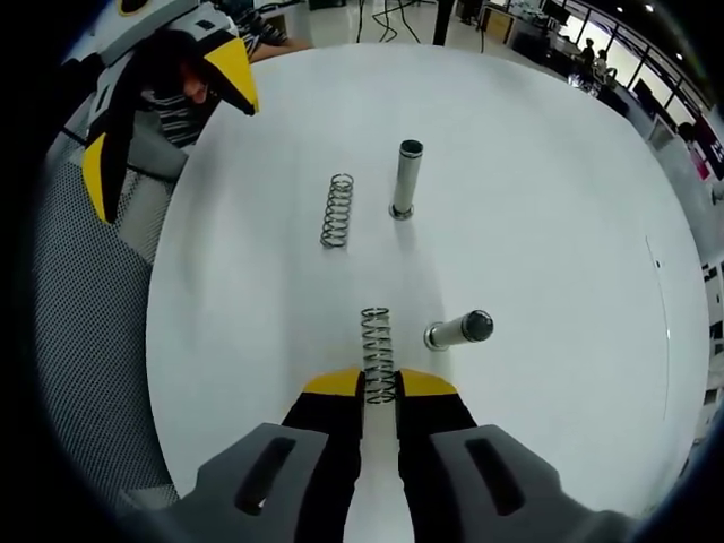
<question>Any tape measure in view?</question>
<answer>no</answer>
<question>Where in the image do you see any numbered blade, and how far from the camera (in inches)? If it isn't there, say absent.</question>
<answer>absent</answer>
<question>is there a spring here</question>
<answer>yes</answer>
